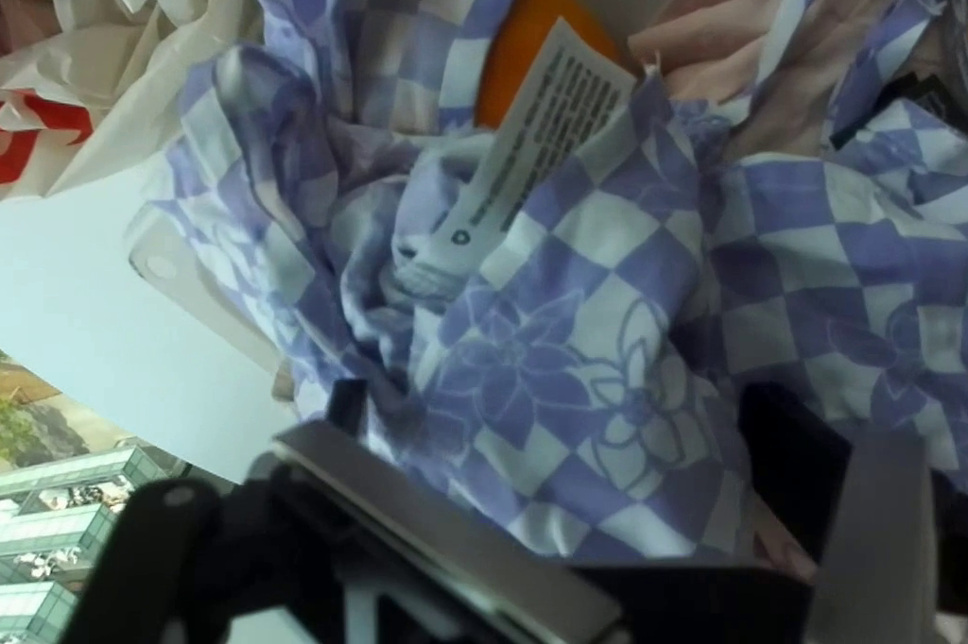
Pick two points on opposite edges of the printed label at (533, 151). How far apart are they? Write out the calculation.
Real span ≈ 5.7 cm
Edges: (440, 298), (597, 52)
Apparent span = √((597 − 440)² + (298 − 52)²) = 292 px
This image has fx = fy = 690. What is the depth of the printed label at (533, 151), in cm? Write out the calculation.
Depth = focal length × real span ÷ apparent span = 690 × 5.7 ÷ 292 = 13.5 cm
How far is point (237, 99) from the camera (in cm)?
14.4
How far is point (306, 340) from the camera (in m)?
0.16
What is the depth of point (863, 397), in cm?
14.5
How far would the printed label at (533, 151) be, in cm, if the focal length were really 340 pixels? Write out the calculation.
Depth = focal length × real span ÷ apparent span = 340 × 5.7 ÷ 292 = 6.6 cm
